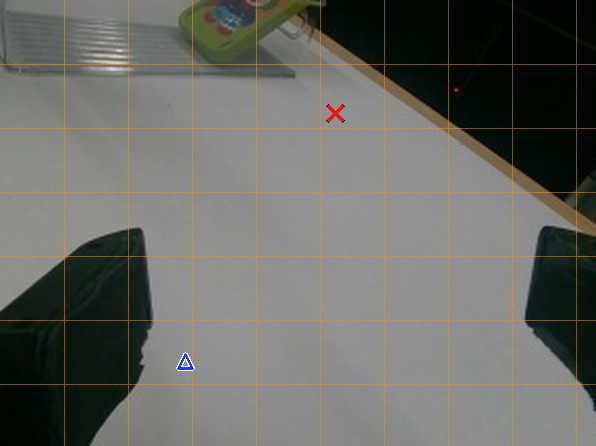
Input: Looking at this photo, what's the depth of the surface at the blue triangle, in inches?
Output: The surface at the blue triangle lies at roughly 6.9 inches from the camera.
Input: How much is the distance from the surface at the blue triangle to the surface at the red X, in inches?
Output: Measured point to point, the surface at the blue triangle and the surface at the red X are 11.5 inches apart.
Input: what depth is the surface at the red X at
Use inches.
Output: The image puts the surface at the red X at a depth of 16.1 inches.
